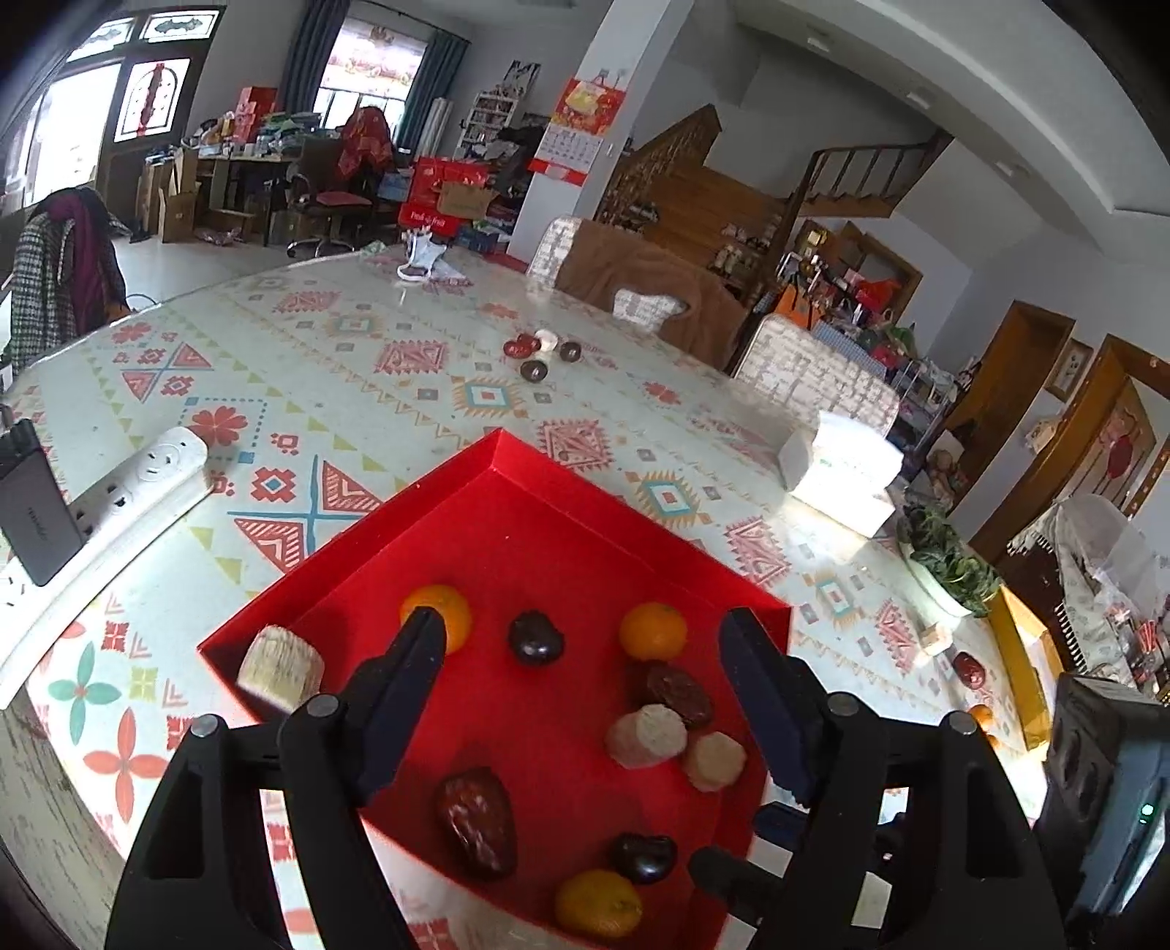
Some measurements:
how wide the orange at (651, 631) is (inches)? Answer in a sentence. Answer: The orange at (651, 631) has a width of 1.4 in.
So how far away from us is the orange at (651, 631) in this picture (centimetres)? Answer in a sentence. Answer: The estimated depth of the orange at (651, 631) from the camera is 22.2 cm.
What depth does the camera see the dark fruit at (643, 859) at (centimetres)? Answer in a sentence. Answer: Seen from the camera, the dark fruit at (643, 859) lies at a depth of 13.6 cm.
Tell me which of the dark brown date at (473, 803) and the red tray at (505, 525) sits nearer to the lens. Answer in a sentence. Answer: Weighing the dark brown date at (473, 803) against the red tray at (505, 525) for camera distance, the nearer is the dark brown date.
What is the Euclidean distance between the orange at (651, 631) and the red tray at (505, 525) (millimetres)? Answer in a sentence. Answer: The 3D distance between the orange at (651, 631) and the red tray at (505, 525) comes to 114 mm.
